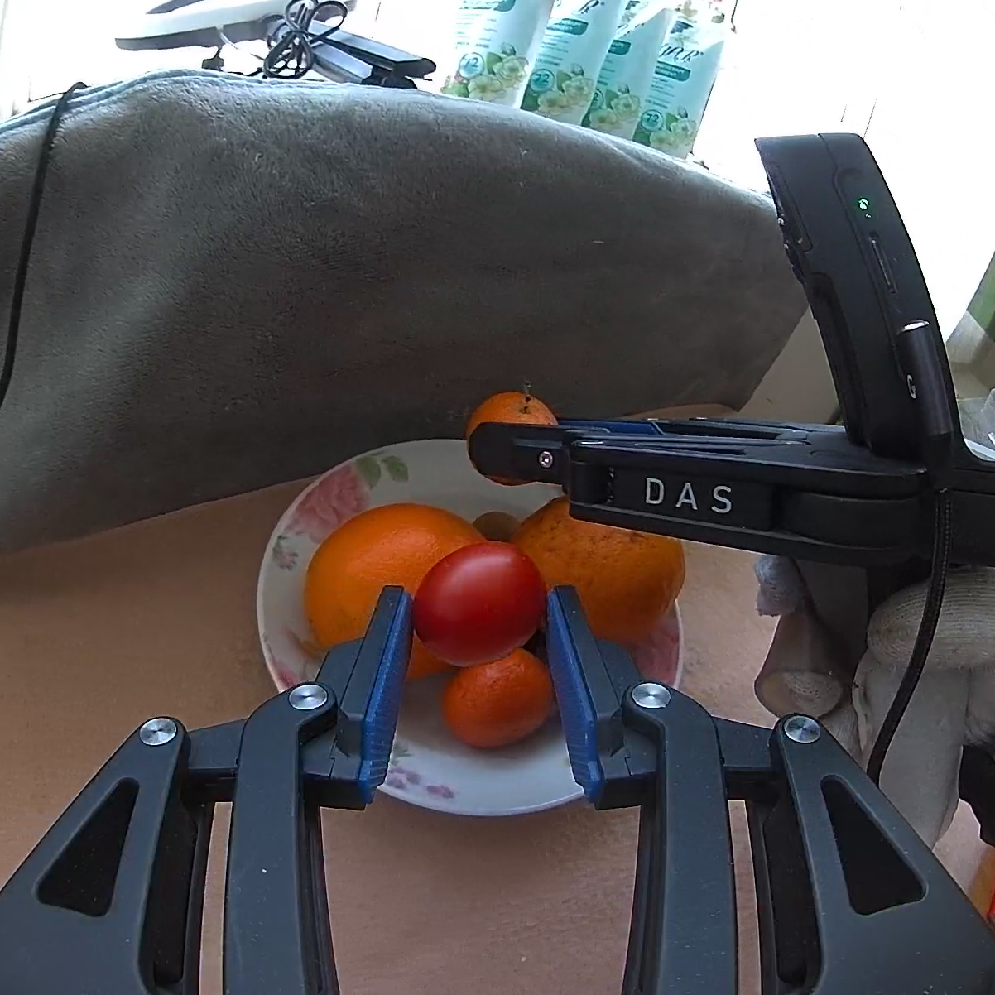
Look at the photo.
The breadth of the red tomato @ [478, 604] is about 3.1 cm.
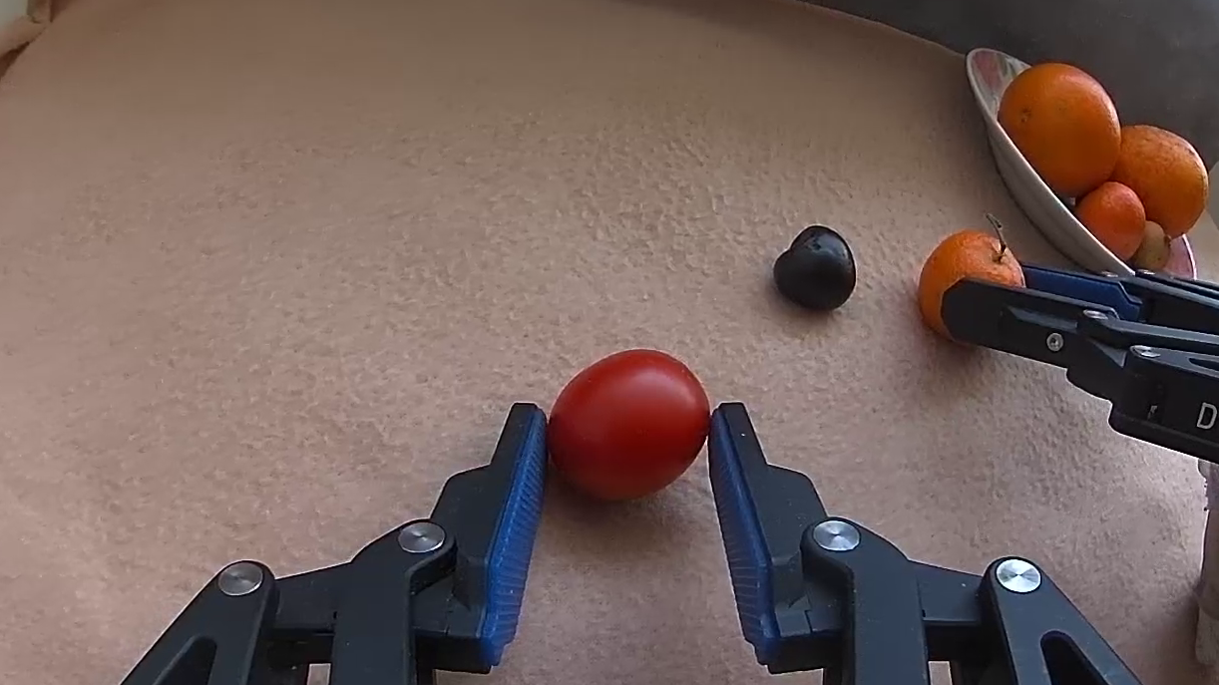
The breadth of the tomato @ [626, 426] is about 3.1 cm.
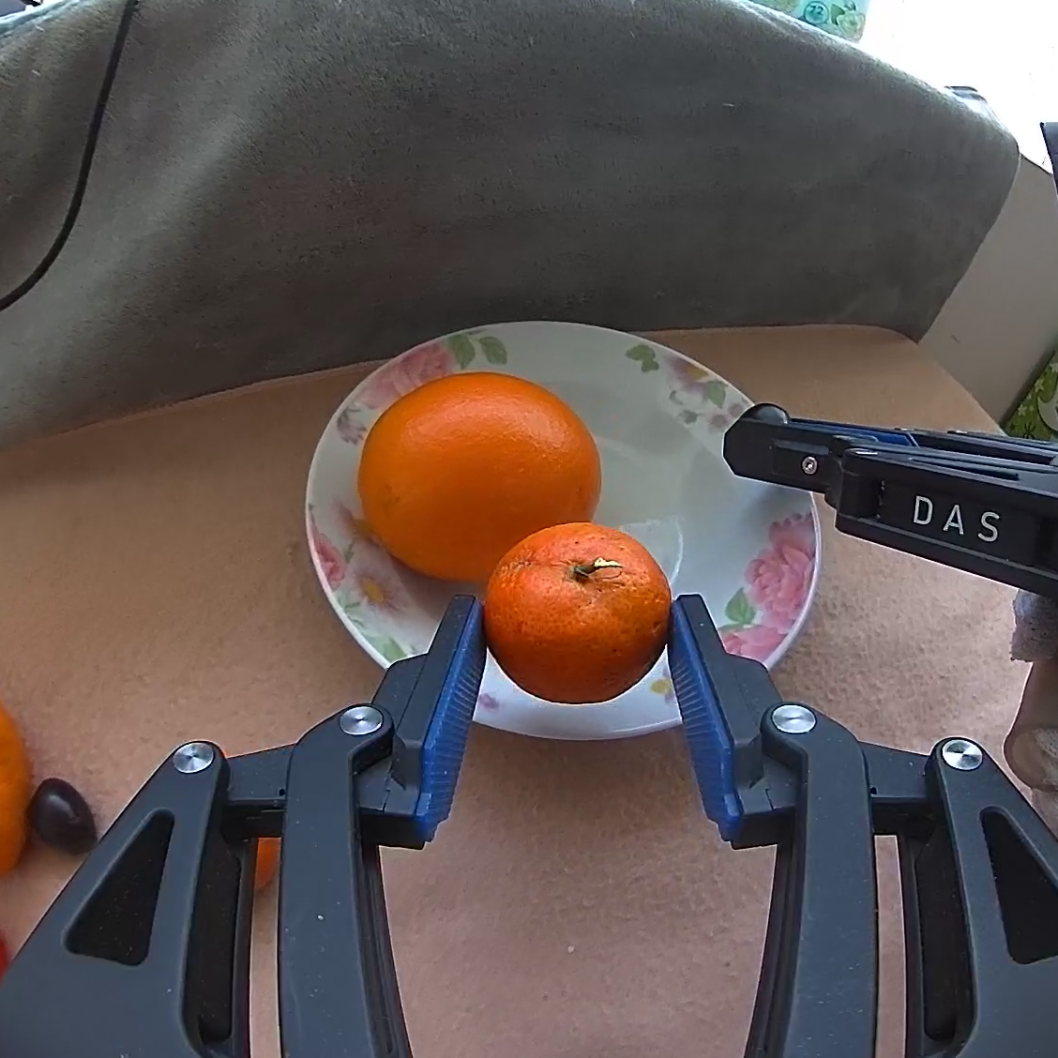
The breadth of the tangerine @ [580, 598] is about 3.6 cm.
